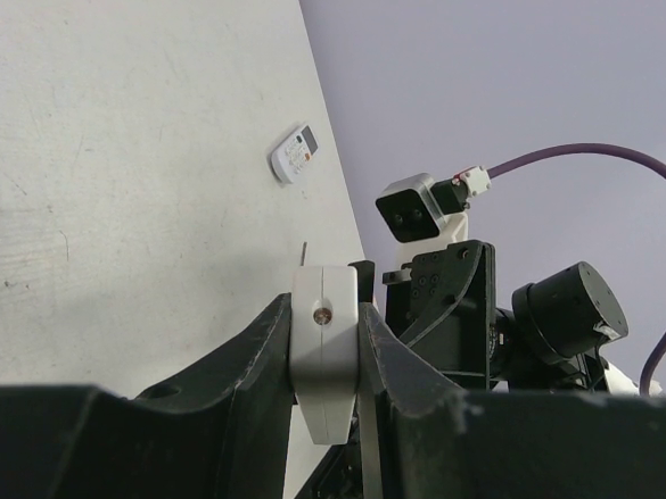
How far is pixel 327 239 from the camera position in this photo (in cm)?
67.3

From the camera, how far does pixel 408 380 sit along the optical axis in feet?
0.27

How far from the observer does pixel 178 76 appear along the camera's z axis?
43.5 centimetres

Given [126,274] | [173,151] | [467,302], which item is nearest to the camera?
[467,302]

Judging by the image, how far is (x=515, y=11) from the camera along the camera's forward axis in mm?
697

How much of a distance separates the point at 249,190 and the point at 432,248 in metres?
0.26

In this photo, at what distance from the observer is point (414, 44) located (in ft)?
2.49

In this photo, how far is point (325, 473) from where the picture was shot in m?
0.50

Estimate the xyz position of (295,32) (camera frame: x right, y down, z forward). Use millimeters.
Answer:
(-62, -360, 746)

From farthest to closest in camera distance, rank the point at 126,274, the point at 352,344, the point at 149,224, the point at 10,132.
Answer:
the point at 149,224
the point at 126,274
the point at 10,132
the point at 352,344

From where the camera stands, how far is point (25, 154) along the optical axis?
0.919 ft

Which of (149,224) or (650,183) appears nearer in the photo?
(149,224)

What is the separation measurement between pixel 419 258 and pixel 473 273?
5.3 cm

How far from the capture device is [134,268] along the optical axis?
0.34 meters

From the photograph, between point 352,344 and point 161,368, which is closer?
point 352,344

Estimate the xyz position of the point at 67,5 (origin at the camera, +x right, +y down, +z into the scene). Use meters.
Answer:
(-0.197, -0.181, 0.335)

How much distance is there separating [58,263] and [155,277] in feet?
0.26

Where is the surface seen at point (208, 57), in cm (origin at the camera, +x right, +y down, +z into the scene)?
(-13.5, -21.0, 49.2)

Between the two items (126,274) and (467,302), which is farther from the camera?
(126,274)

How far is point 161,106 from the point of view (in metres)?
0.40

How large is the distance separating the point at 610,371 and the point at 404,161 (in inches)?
19.83

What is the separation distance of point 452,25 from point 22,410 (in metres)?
0.83

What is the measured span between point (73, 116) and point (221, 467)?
33.0 cm
